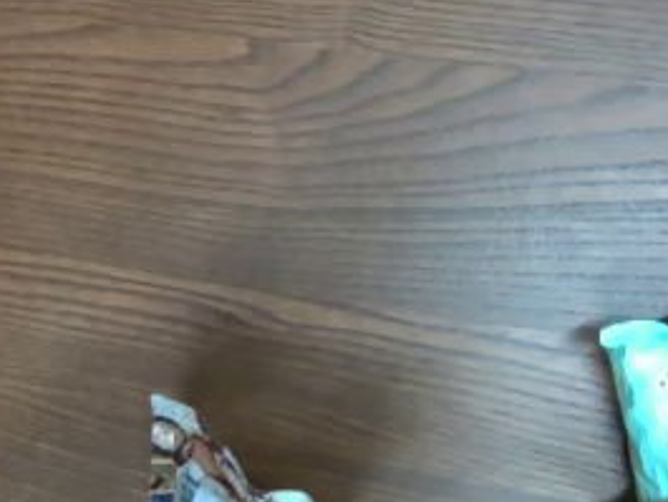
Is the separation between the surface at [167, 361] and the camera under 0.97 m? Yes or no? Yes.
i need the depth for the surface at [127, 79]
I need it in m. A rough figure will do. 0.41 m.
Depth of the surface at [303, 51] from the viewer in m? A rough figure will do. 0.40 m.
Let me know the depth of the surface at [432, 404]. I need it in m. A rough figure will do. 0.38 m.
